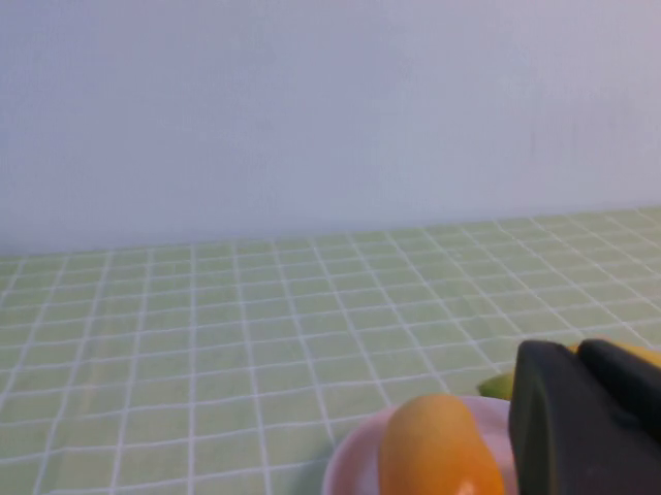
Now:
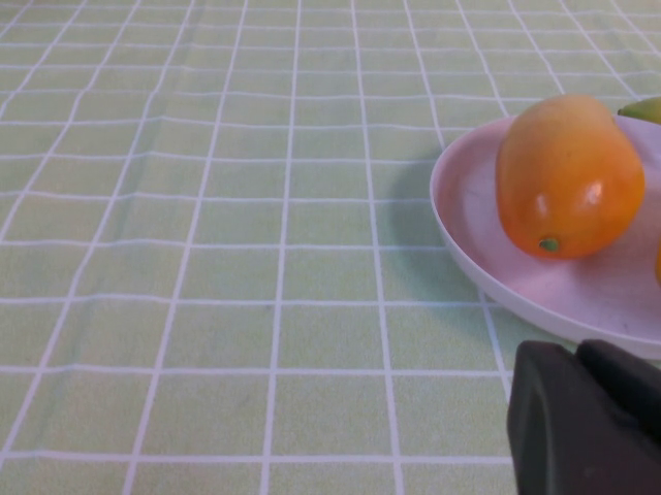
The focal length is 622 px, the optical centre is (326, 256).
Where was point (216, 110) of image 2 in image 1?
[117, 432]
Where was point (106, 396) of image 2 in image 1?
out of view
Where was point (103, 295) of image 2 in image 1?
out of view
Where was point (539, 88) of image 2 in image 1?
[410, 364]
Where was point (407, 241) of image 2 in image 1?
out of view
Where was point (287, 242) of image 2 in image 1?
out of view
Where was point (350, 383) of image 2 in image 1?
out of view
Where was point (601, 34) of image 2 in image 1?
[454, 302]
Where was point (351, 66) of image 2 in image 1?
[244, 362]
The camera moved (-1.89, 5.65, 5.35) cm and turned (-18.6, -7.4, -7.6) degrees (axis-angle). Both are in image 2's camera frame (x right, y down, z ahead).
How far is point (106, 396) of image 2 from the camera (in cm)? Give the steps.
In image 1: out of view, so can't triangulate
Estimated depth ≈ 25.5 cm
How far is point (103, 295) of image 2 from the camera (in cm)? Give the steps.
In image 1: out of view, so can't triangulate
Estimated depth ≈ 29.6 cm
